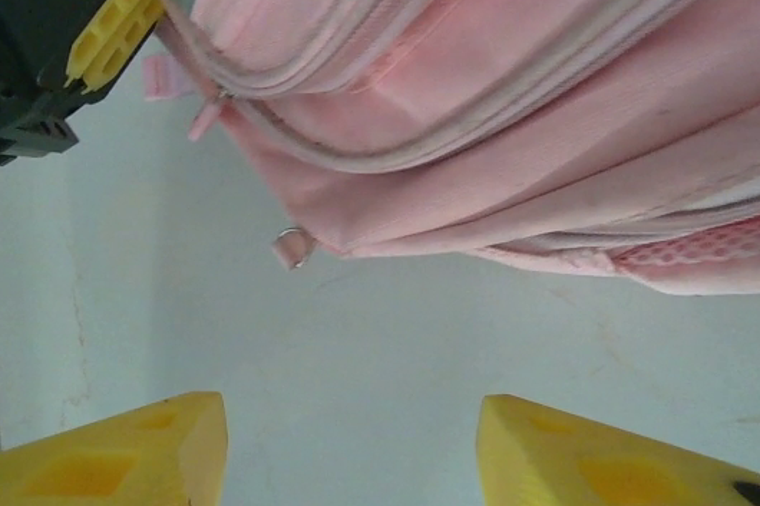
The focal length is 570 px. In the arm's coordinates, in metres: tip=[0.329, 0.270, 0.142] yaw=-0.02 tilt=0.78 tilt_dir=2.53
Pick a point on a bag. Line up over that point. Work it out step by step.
Bag: pixel (491, 48)
Spot straight below the gripper: (587, 300)
Offset right in the image ≈ 0.010 m (measured in the arm's xy plane; from this camera angle, the point appears left of the landing spot)
Offset up in the image ≈ 0.065 m
Image right, in the arm's axes = (cos(yaw), sin(yaw)) = (cos(-0.02), sin(-0.02)) = (1.000, -0.020)
Image up, in the arm's axes = (-sin(yaw), cos(yaw)) = (0.020, 1.000)
Move = offset right · image right + offset up · image up = 0.010 · (1.000, -0.020) + 0.065 · (0.020, 1.000) = (0.011, 0.065) m
Goal = tip + move = (0.329, 0.270) + (0.011, 0.065) = (0.340, 0.335) m
Length of the move = √(0.011² + 0.065²) = 0.066 m
Lined up before moving (within 0.02 m)? 0.066 ≥ 0.02, so no
